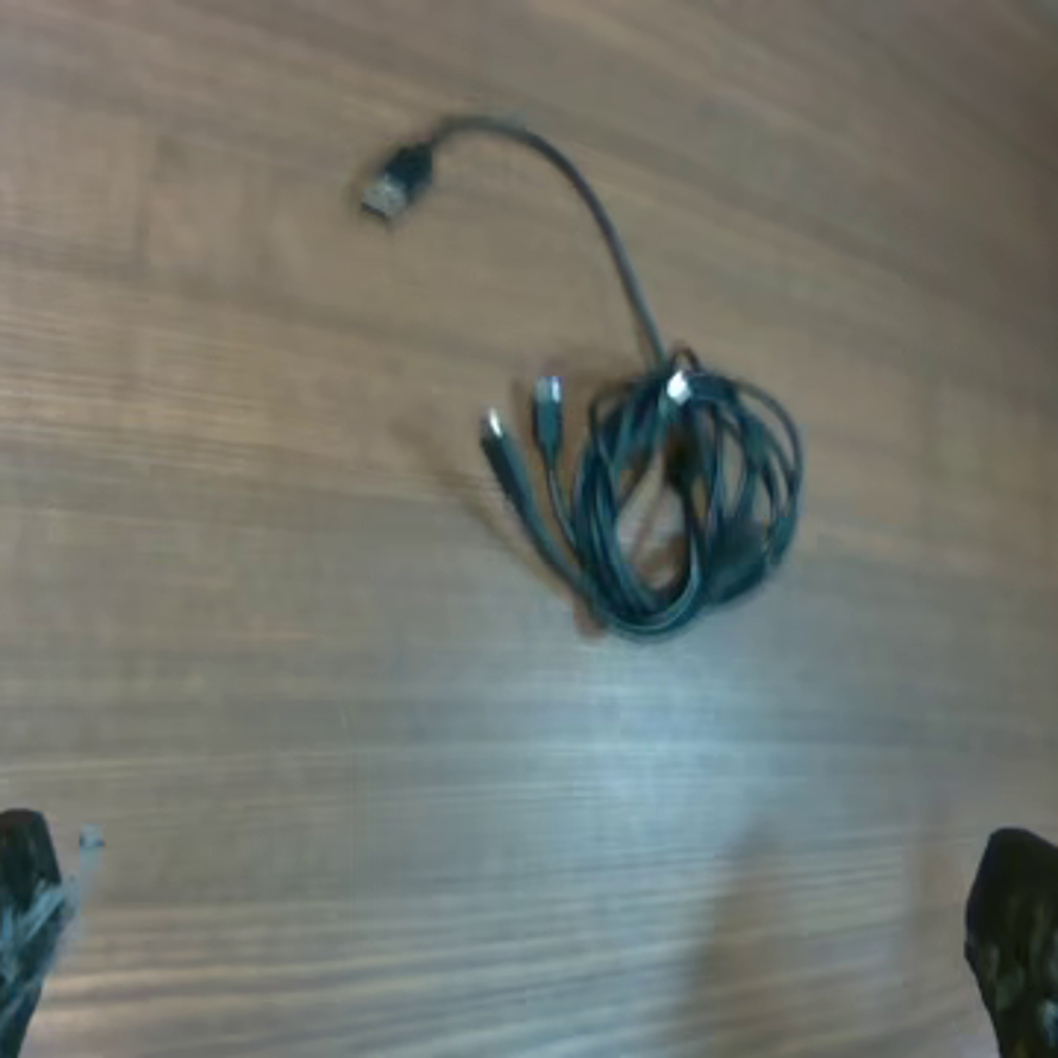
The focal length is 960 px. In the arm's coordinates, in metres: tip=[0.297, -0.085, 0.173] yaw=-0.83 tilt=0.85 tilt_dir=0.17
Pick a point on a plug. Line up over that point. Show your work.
Plug: pixel (404, 174)
Where the gripper would land: (147, 791)
Error right in the picture ≈ 0.062 m
Error up in the picture ≈ 0.202 m
Picture right, in the arm's axes = (cos(yaw), sin(yaw)) = (cos(-0.83), sin(-0.83)) = (0.675, -0.738)
Picture up, in the arm's axes = (-sin(yaw), cos(yaw)) = (0.738, 0.675)
Move = error right × picture right + error up × picture up = 0.062 × (0.675, -0.738) + 0.202 × (0.738, 0.675) = (0.191, 0.091) m
Target = tip + move = (0.297, -0.085) + (0.191, 0.091) = (0.488, 0.006) m
Length of the move = √(0.191² + 0.091²) = 0.212 m
Lined up to begin with (within 0.02 m)? 0.212 ≥ 0.02, so no
